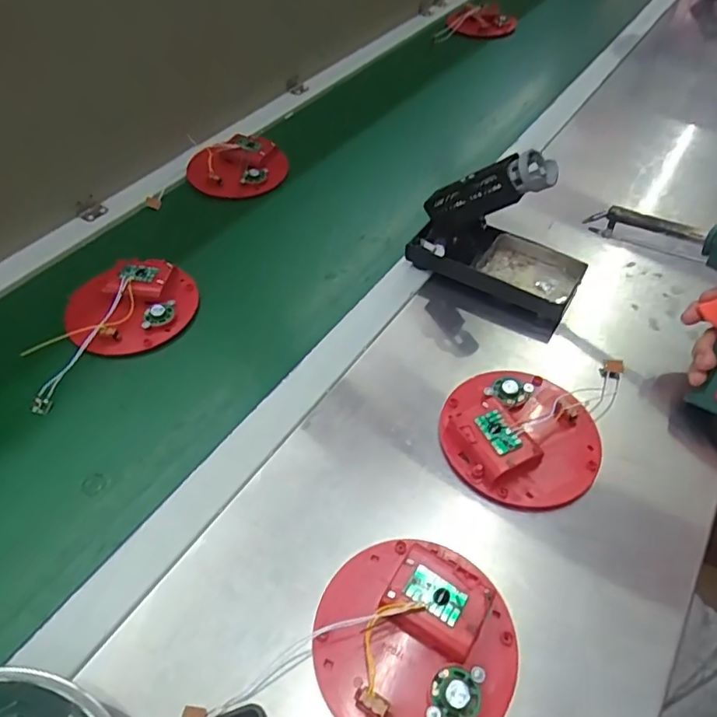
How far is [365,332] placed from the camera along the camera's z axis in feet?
1.690

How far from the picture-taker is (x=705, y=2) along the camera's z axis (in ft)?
4.143

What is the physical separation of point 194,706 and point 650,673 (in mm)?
269

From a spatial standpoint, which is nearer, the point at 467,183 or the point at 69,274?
the point at 467,183

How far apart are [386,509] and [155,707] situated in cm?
18.5

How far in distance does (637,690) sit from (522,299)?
0.320m

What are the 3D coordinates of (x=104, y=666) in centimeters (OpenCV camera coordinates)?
(-15.3, 18.6, 33.3)

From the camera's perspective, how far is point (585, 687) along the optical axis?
32.8 cm

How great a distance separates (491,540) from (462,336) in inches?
11.47

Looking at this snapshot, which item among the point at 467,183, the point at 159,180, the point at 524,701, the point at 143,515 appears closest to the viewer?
the point at 524,701

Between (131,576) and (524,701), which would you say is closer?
(524,701)

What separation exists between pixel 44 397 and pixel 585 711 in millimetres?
462

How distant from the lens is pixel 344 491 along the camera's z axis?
0.409 m

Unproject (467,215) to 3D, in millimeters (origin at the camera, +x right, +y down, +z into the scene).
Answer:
(105, -138, 533)

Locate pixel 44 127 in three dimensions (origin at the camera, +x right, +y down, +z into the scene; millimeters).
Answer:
(-555, -408, 977)

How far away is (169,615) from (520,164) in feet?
1.462

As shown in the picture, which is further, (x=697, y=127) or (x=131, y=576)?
(x=697, y=127)

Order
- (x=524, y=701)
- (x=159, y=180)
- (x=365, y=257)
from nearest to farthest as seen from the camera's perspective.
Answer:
(x=524, y=701)
(x=365, y=257)
(x=159, y=180)

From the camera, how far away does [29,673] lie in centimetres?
30.3

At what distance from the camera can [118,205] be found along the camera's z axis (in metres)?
0.661

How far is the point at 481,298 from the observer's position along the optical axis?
0.546m

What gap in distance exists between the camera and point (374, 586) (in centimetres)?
36.1

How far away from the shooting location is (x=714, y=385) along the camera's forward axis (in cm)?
43.9
